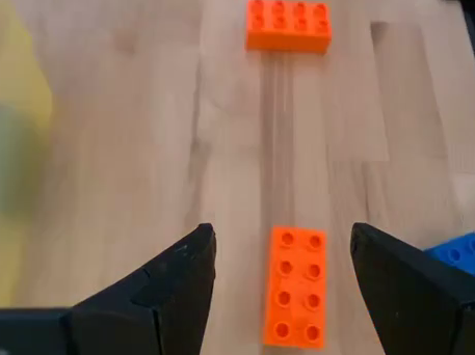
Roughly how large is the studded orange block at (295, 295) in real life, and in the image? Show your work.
True span: about 6.2 cm
Edge pixels: (294, 347), (298, 227)
Span in pixels = sqrt((298 - 294)^2 + (347 - 227)^2) = 120 px
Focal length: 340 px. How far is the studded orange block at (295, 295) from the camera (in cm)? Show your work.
Depth = focal length * true span / span in pixels = 340 * 6.2 / 120 = 17.6 cm
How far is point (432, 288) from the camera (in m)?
0.065
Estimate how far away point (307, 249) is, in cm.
18.7
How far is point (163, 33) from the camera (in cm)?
25.1
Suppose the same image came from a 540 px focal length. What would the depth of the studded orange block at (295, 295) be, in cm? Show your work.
Depth = focal length * true span / span in pixels = 540 * 6.2 / 120 = 27.9 cm
